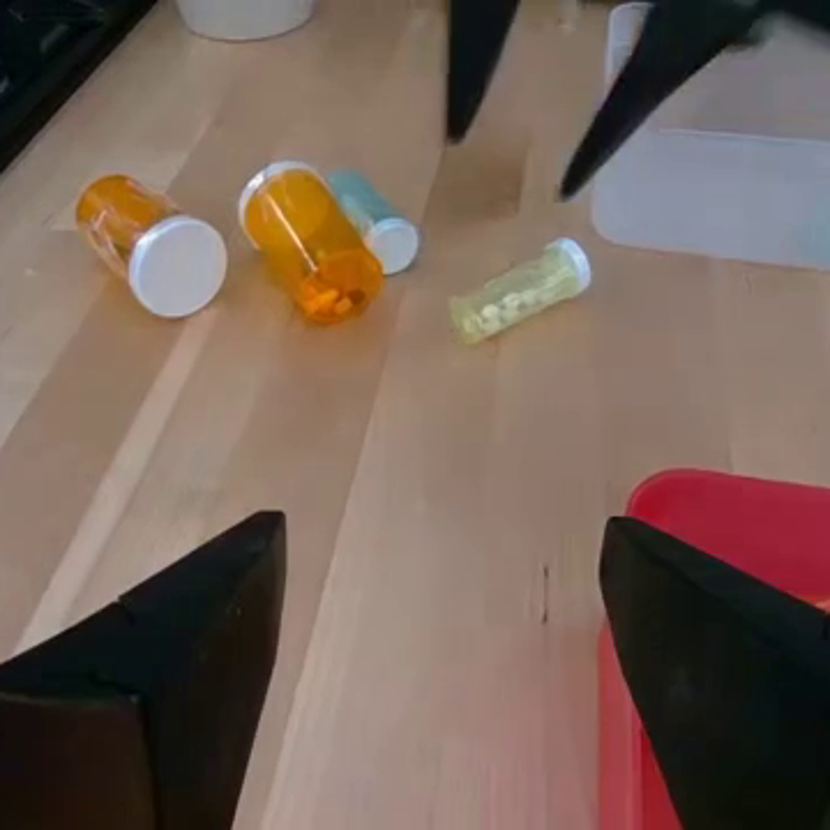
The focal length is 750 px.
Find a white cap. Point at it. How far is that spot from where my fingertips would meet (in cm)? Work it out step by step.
Where the fingertips would meet: pixel (449, 553), depth ≈ 11.0 cm
White cap: pixel (176, 263), depth ≈ 32.5 cm
Forward = object depth − fingertip depth = 32.5 − 11.0 = 21.5 cm
Right of the fingertips ≈ -9.9 cm
Down from the fingertips ≈ -8.8 cm
Straight-line distance = √(forward² + right² + down²) = √(21.5² + (-9.9)² + (-8.8)²) = 25.3 cm
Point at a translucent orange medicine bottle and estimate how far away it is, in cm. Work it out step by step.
Pixel: (323, 266)
Opposite edges: (261, 171), (356, 313)
Size in the image = √((356 − 261)² + (313 − 171)²) = 171 px
True size ≈ 7.9 cm
Distance from the camera = focal length × true size ÷ size in the image = 750 × 7.9 ÷ 171 = 34.6 cm
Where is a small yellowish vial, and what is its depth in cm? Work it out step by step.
Pixel: (545, 280)
Opposite edges: (454, 324), (586, 258)
Size in the image = √((586 − 454)² + (324 − 258)²) = 148 px
True size ≈ 6.6 cm
Distance from the camera = focal length × true size ÷ size in the image = 750 × 6.6 ÷ 148 = 33.4 cm
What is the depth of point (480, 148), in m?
0.429
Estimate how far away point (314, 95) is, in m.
0.468
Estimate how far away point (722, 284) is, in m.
0.353
